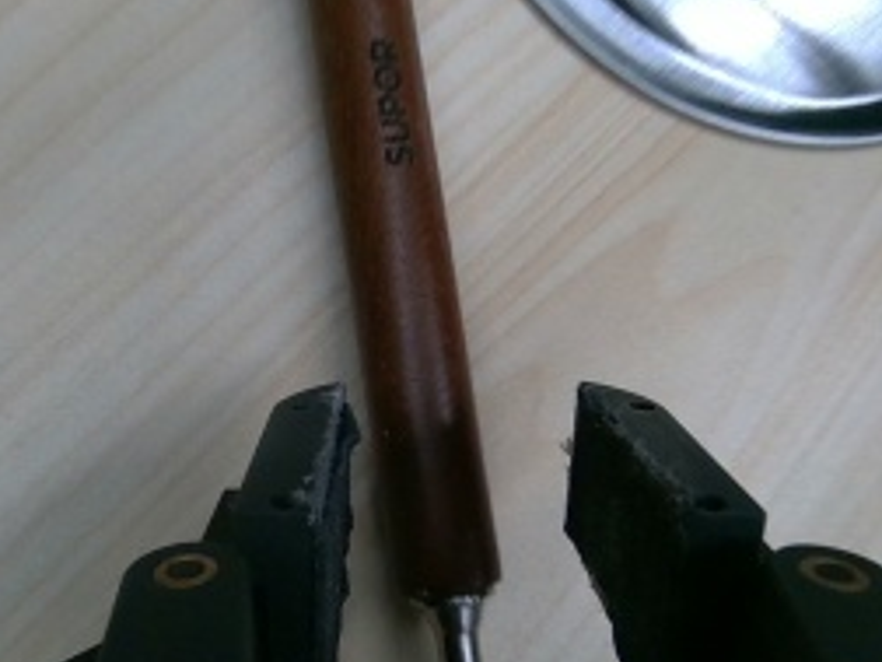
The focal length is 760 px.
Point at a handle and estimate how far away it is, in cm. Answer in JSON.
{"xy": [386, 180], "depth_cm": 12.6}
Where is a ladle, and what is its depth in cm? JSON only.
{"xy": [810, 61], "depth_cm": 15.1}
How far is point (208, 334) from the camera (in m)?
0.131
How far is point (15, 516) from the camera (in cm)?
12.3
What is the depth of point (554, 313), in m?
0.141
